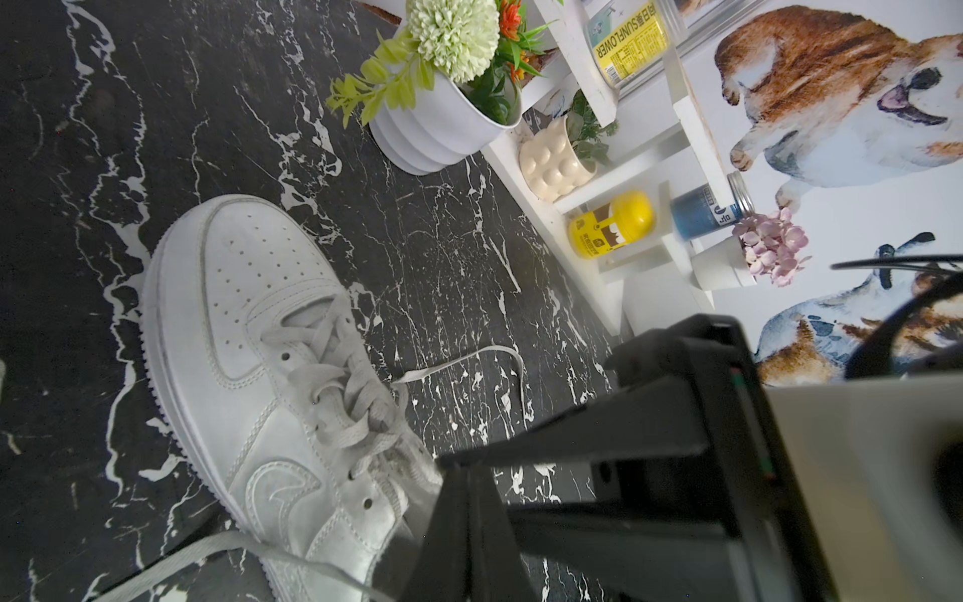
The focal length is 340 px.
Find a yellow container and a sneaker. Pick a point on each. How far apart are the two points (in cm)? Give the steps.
Yellow container: at (620, 222), depth ≈ 50.6 cm
Sneaker: at (299, 442), depth ≈ 15.9 cm
Offset across the image ≈ 34.8 cm
Depth offset = 50.6 - 15.9 = 34.7 cm
Total distance = sqrt(offset across the image^2 + depth offset^2) = sqrt(34.8^2 + 34.7^2) = 49.1 cm
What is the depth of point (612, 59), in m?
0.395
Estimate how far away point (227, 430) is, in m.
0.164
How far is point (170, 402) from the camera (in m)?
0.170
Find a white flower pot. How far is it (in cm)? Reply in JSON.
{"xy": [429, 136], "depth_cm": 30.2}
